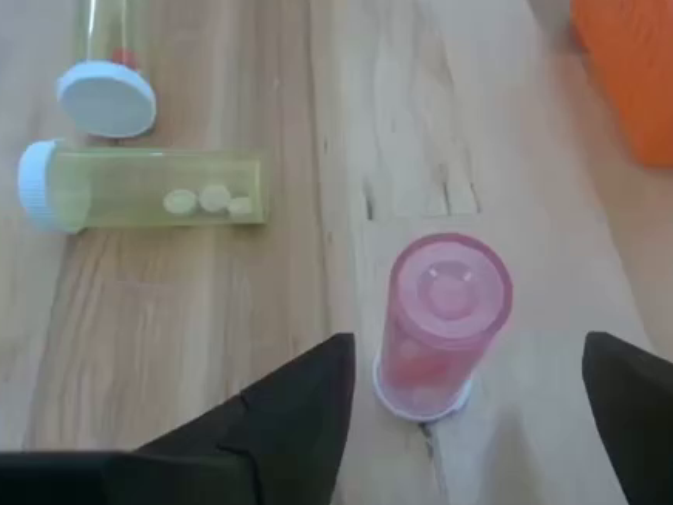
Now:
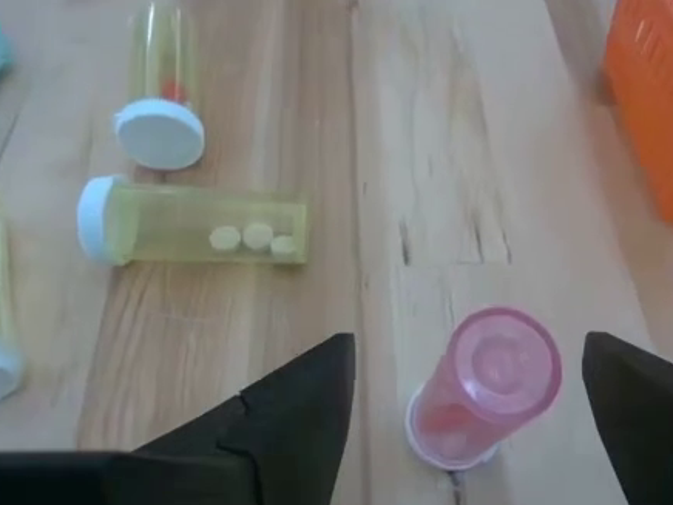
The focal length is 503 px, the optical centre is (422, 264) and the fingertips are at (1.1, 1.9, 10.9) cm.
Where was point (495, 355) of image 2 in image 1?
[443, 281]
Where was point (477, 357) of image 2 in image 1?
[425, 286]
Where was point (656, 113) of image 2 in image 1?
[624, 53]
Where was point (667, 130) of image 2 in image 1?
[636, 68]
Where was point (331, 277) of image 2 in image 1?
[293, 237]
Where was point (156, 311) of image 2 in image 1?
[112, 278]
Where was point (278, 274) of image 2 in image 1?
[237, 235]
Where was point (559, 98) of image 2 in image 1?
[530, 52]
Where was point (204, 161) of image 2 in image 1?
[158, 128]
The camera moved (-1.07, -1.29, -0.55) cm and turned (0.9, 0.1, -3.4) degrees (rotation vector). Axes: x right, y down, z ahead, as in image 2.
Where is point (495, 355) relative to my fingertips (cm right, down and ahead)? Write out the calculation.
Same point in image 1: (443, 281)
Lens distortion: small
With the camera's turn undone = (443, 281) rotated by (-0.9, -0.1, 3.4) degrees = (441, 290)
Shift in y = 290 − 355 = -65 px
Pixels from centre = 290 − 264 = 26 px
Depth = (focal length × move down − pixels from centre × move ahead) ÷ shift = (503 × (-1.29) − 26 × (-0.55)) ÷ (-65) = (-648.87 − (-14.3)) ÷ (-65) = -634.57 ÷ (-65) = 9.8 cm
Right of the camera = (x − centre x) × depth ÷ focal length = (495 − 422) × 9.8 ÷ 503 = 1.4 cm
Down from the camera = (y − centre y) × depth ÷ focal length = (355 − 264) × 9.8 ÷ 503 = 1.8 cm
Offset = (right, down, depth) − fingertips = (1.4, 1.8, 9.8) − (1.1, 1.9, 10.9) = (0.3, -0.1, -1.1) cm
Between the fingers? yes
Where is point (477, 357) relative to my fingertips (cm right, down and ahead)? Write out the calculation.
Same point in image 1: (425, 286)
Lens distortion: small
With the camera's turn undone = (425, 286) rotated by (-0.9, -0.1, 3.4) degrees = (423, 294)
Shift in y = 294 − 357 = -63 px
Pixels from centre = 294 − 264 = 30 px
Depth = (focal length × move down − pixels from centre × move ahead) ÷ shift = (503 × (-1.29) − 30 × (-0.55)) ÷ (-63) = (-648.87 − (-16.5)) ÷ (-63) = -632.37 ÷ (-63) = 10.0 cm
Right of the camera = (x − centre x) × depth ÷ focal length = (477 − 422) × 10.0 ÷ 503 = 1.1 cm
Down from the camera = (y − centre y) × depth ÷ focal length = (357 − 264) × 10.0 ÷ 503 = 1.8 cm
Offset = (right, down, depth) − fingertips = (1.1, 1.8, 10.0) − (1.1, 1.9, 10.9) = (0.0, -0.1, -0.9) cm
Between the fingers? yes
